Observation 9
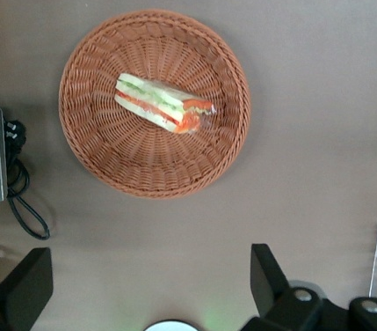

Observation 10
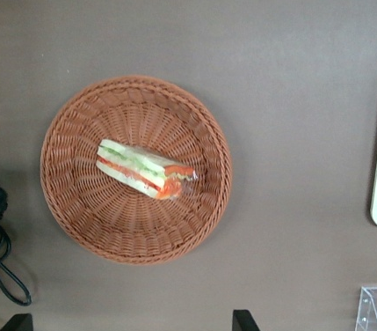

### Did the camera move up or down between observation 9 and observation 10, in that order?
up

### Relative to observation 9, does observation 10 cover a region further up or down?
up

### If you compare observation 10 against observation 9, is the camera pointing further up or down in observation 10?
up

